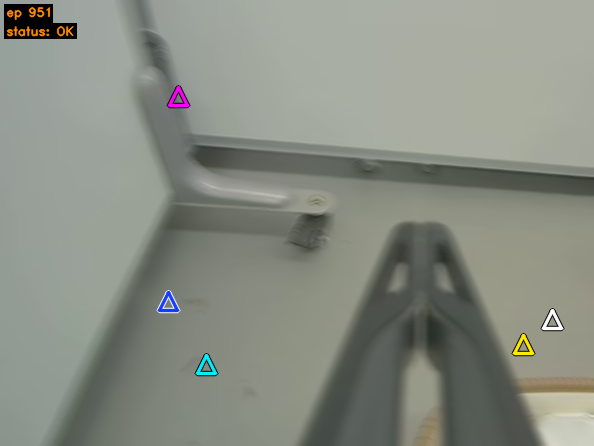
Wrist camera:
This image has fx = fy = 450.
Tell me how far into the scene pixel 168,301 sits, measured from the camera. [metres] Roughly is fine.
0.62
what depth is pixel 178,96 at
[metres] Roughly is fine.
0.67
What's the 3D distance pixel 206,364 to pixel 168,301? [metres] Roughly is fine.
0.11
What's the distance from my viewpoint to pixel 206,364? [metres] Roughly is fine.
0.55
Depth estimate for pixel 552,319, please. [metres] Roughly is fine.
0.55
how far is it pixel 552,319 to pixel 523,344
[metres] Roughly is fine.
0.06
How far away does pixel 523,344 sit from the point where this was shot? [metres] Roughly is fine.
0.53
